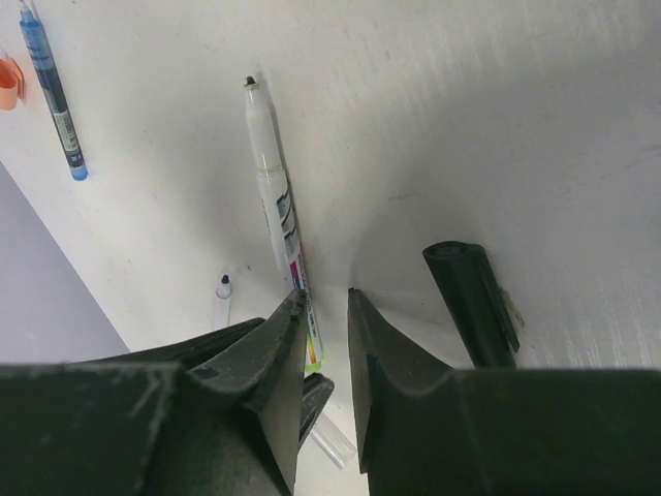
- How far does the arm still need to advance before the fingertips are even with the dark blue pen located at (31, 26), in mm? Reply in plain English.
- In the gripper's forward direction, the gap from the tips to the dark blue pen located at (31, 26) measures 147mm.
- Quick one: is the dark blue pen located at (31, 26) leftward of the tool tip? Reply YES or NO.
- YES
- Is the white pen located at (272, 178) positioned less than 20mm from the arm's fingertips? Reply YES or NO.
- NO
